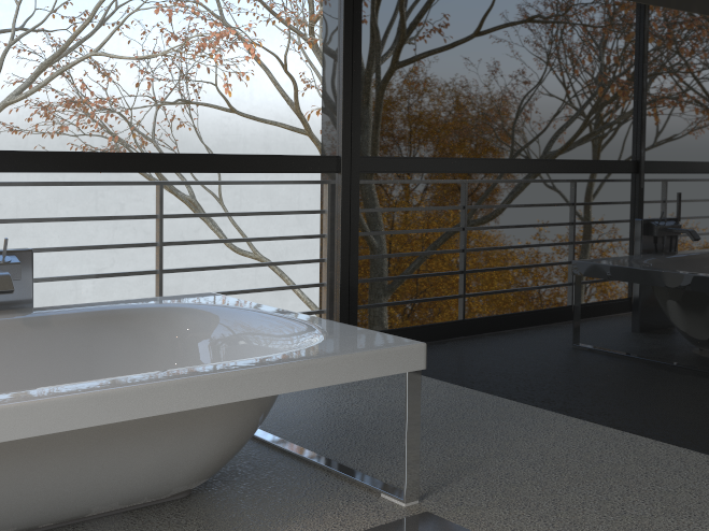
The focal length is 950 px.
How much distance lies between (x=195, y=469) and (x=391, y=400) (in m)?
1.52

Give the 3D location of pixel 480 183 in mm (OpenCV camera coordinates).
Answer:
(579, -379, 4368)

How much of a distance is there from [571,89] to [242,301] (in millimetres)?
1608

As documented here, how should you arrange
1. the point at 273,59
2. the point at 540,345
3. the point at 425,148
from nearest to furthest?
1. the point at 540,345
2. the point at 425,148
3. the point at 273,59

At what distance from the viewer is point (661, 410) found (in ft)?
12.1

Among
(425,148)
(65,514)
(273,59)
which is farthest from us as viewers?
(273,59)

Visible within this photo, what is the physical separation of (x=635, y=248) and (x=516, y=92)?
35.4 inches

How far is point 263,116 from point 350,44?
1907mm

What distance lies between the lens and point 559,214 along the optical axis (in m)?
4.01

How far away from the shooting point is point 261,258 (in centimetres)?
2058

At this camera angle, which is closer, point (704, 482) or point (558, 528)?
point (558, 528)

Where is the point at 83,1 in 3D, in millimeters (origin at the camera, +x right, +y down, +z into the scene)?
(-1691, -1646, 5876)

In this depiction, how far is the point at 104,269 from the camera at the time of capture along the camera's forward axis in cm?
584

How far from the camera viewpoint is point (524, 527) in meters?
2.84

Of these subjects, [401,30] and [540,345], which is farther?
[401,30]

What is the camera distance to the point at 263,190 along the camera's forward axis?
22.1 ft

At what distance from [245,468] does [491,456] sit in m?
0.88

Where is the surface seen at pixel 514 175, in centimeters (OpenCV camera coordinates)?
(71, -40, 420)

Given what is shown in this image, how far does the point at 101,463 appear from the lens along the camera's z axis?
2644mm

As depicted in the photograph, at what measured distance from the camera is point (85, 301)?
579cm

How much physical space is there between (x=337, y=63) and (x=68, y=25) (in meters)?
4.07

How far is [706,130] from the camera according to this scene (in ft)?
11.3

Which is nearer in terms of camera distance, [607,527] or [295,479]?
[607,527]
